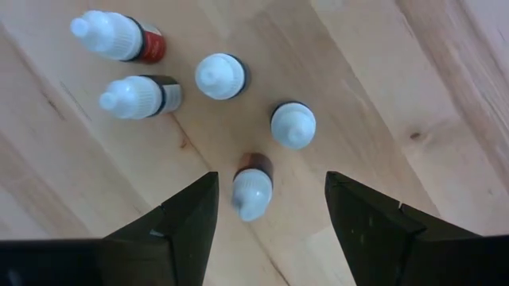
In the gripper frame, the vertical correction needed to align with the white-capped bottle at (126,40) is 58 mm up.
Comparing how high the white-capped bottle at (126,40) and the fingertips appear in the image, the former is higher.
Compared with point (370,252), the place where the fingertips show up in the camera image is higher.
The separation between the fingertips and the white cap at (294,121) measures 31 mm.
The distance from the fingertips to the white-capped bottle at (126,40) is 83 mm.
